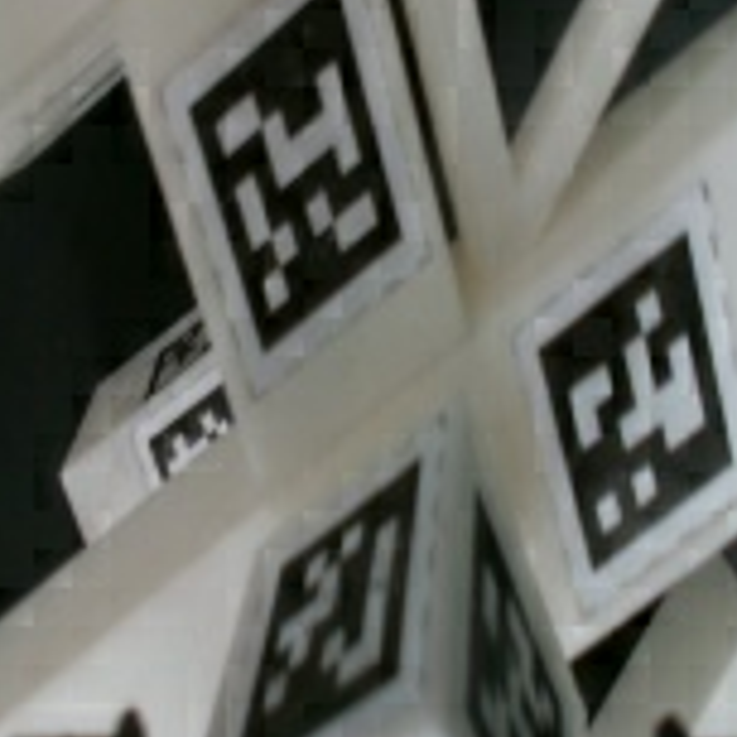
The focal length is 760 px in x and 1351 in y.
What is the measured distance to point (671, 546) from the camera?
0.103 metres

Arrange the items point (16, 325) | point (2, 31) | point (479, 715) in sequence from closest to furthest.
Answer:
point (479, 715) → point (2, 31) → point (16, 325)

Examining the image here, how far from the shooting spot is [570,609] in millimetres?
104

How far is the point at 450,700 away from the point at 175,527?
5.9cm

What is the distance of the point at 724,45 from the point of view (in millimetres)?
101

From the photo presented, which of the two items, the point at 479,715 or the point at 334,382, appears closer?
the point at 479,715

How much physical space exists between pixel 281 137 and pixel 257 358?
0.016m

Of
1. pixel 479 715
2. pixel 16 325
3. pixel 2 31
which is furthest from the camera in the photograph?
pixel 16 325

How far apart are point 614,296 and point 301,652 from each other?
4.8cm

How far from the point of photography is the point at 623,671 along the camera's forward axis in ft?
0.712

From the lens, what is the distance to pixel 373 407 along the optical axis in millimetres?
98

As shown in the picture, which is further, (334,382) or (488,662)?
(334,382)

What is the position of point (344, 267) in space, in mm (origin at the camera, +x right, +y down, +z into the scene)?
(-3, -7, 96)

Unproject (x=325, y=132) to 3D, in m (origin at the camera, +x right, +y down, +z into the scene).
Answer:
(-0.005, -0.016, 0.093)

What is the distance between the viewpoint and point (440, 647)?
0.066m

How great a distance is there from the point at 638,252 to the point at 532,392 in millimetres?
16

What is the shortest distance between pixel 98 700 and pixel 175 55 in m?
0.051

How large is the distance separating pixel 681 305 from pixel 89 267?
15.0 centimetres

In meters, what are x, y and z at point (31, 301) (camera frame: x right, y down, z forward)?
(-0.088, -0.010, 0.198)

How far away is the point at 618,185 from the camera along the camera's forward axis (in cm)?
9.8

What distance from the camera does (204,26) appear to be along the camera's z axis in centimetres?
9.1

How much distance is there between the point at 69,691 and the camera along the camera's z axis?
0.332ft

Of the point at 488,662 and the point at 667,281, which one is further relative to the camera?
the point at 667,281
